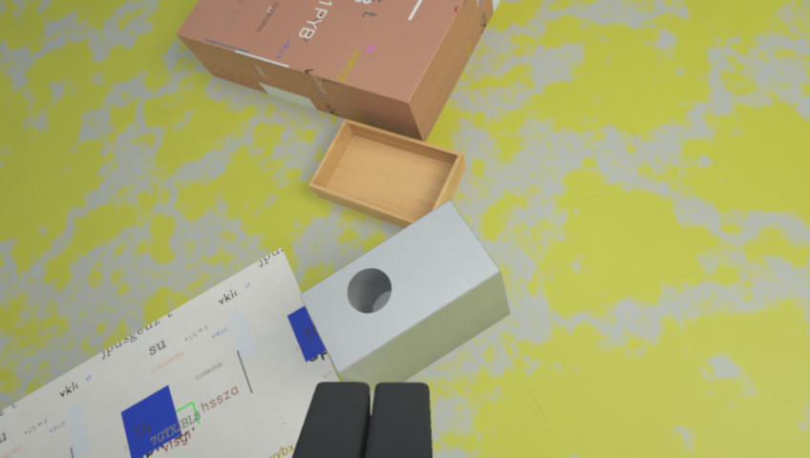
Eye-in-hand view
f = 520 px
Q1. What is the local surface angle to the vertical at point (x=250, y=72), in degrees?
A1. About 0 degrees

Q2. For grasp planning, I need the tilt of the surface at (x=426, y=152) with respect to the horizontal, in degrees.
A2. About 89 degrees

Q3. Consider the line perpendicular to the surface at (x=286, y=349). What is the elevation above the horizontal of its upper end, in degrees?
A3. About 90 degrees

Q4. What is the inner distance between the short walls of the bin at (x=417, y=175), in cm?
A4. About 6.8 cm

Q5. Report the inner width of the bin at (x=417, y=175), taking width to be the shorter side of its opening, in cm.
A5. About 4.0 cm

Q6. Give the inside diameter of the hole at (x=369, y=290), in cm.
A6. About 1.7 cm

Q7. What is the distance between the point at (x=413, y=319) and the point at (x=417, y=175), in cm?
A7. About 11.6 cm

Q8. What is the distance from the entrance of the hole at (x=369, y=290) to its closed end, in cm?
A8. About 3.3 cm

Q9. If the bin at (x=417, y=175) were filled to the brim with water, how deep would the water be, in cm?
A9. About 1.3 cm

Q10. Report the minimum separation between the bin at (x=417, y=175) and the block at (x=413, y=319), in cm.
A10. About 1.9 cm

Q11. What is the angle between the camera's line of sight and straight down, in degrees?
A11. About 25 degrees

